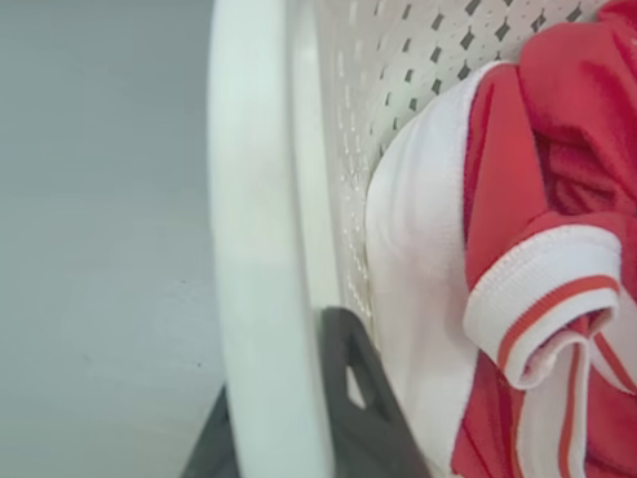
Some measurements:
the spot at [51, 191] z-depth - 10.7 in
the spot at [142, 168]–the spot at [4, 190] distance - 2.4 in
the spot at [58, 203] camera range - 10.7 in
